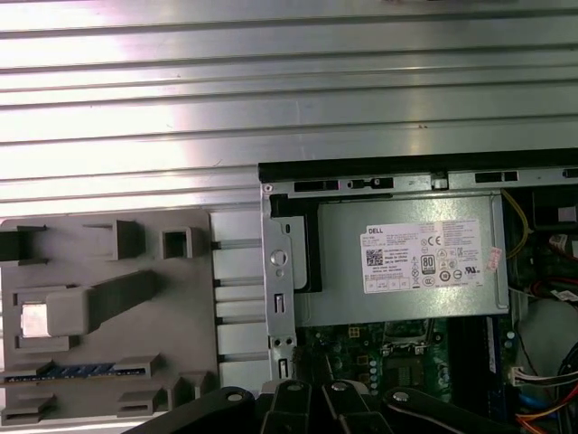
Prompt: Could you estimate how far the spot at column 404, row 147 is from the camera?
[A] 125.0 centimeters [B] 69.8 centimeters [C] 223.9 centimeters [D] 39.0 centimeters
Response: D

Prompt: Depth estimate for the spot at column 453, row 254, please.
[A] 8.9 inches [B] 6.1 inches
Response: A

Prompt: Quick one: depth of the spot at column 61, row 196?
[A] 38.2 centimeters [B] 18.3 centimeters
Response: A

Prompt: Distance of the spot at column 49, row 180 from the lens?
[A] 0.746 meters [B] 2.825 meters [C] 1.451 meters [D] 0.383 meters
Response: D

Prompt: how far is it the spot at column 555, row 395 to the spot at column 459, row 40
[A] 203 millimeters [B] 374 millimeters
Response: B

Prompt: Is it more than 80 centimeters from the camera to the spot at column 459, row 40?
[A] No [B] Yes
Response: A

